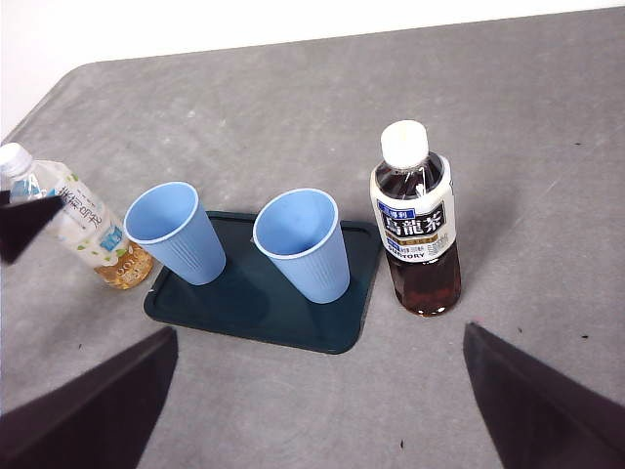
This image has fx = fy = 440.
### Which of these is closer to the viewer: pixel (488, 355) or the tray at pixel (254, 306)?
pixel (488, 355)

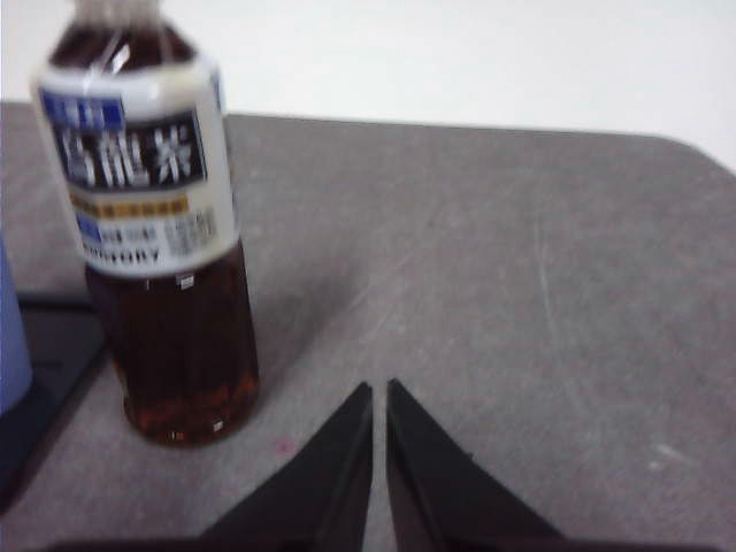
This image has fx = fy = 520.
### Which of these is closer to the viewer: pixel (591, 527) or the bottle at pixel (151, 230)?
bottle at pixel (151, 230)

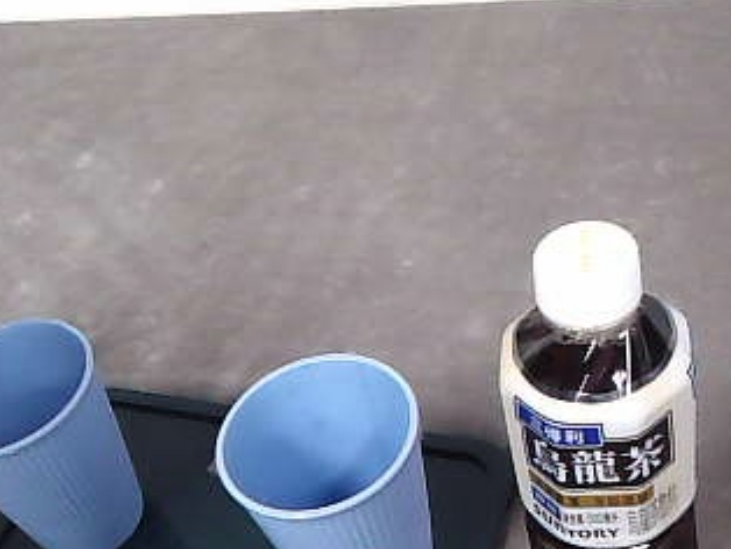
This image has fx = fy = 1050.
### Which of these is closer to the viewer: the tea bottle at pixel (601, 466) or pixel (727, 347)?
tea bottle at pixel (601, 466)

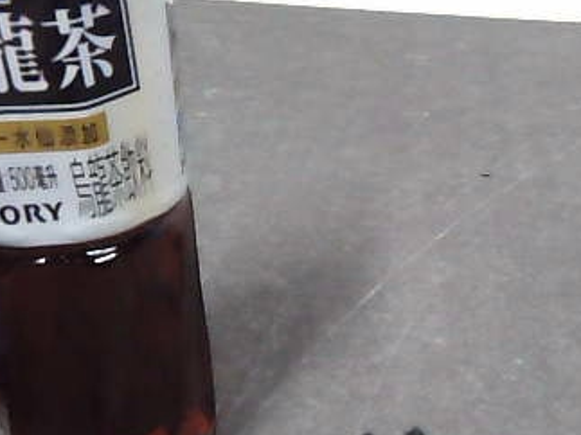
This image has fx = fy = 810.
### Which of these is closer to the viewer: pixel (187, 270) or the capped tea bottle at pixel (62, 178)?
capped tea bottle at pixel (62, 178)

